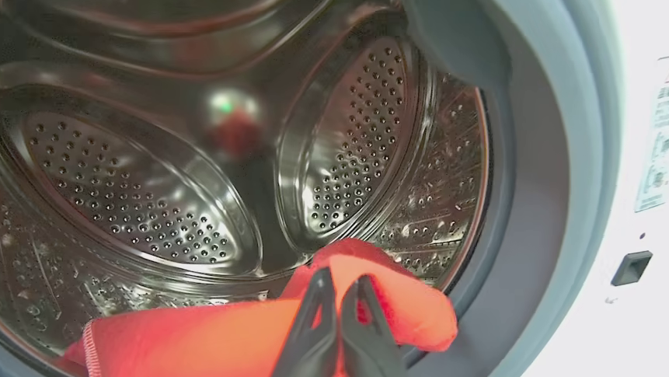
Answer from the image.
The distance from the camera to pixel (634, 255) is 0.191 m.
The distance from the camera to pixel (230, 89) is 0.414 m.
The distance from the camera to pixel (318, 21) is 0.399 m.
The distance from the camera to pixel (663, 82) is 0.140 m.
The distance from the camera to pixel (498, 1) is 0.103 m.
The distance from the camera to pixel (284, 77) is 0.422 m.
